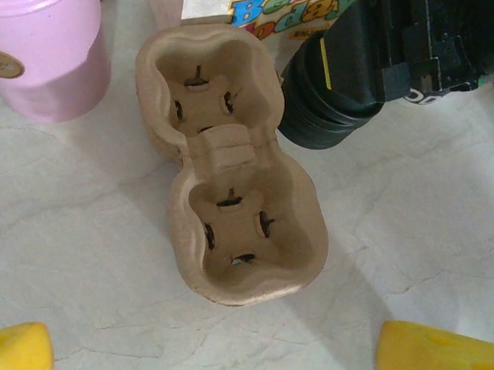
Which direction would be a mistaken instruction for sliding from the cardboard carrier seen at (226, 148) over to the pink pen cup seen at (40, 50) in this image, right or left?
Right
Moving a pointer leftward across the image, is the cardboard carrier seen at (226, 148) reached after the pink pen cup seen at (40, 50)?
No
